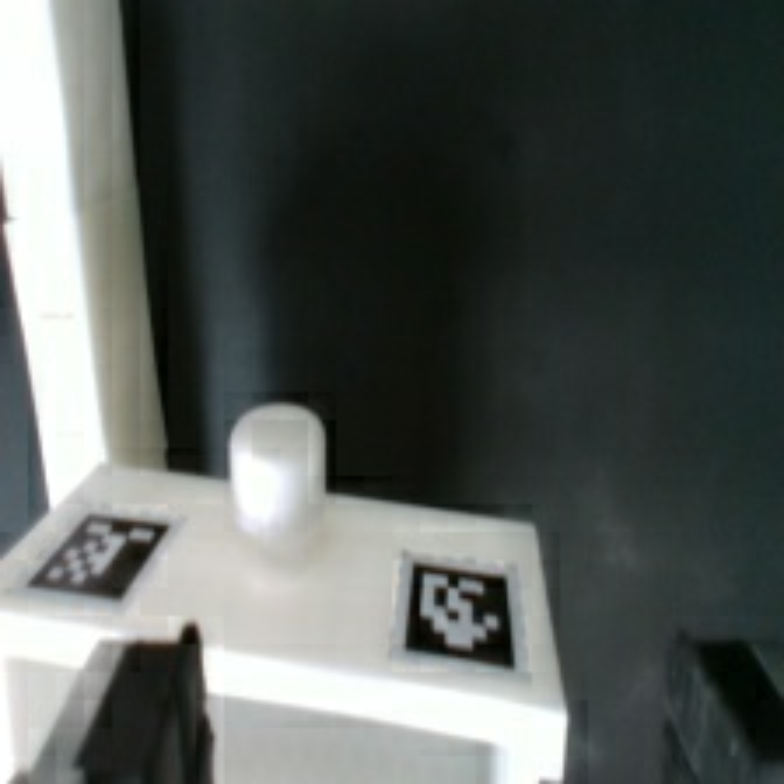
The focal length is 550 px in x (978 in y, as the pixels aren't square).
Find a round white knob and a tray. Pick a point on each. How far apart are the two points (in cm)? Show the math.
Round white knob: pixel (281, 474), depth ≈ 10.3 cm
Tray: pixel (316, 589), depth ≈ 11.2 cm
Gap in the image plane ≈ 1.5 cm
Depth gap = 11.2 - 10.3 = 0.9 cm
Straight-line distance = sqrt(gap in the image plane^2 + depth gap^2) = sqrt(1.5^2 + 0.9^2) = 1.7 cm
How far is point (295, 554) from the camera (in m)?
0.114
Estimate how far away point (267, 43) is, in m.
0.162
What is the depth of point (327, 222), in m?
0.170
